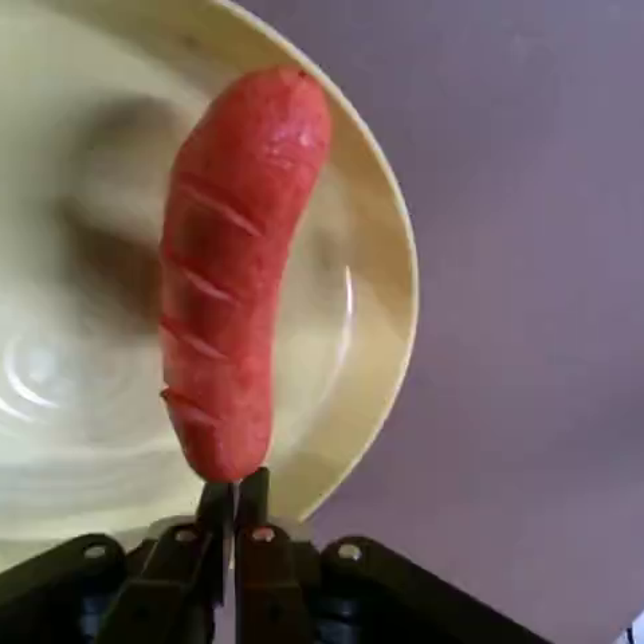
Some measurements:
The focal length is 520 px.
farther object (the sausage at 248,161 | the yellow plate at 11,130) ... the yellow plate
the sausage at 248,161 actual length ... 3.2 inches
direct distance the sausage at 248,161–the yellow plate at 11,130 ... 2.1 inches
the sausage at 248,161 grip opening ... 0.9 inches
